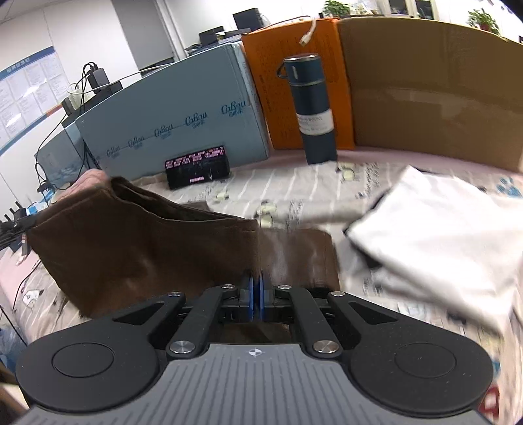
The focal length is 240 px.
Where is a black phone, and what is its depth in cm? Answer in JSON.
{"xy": [196, 166], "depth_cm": 54.8}
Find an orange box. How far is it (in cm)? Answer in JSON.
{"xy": [261, 81], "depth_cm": 46.3}
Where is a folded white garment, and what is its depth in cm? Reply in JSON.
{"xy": [435, 235], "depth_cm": 23.7}
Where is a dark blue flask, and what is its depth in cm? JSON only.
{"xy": [311, 108], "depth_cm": 38.4}
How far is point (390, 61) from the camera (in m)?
0.321
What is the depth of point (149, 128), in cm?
51.4
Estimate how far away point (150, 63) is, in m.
2.943
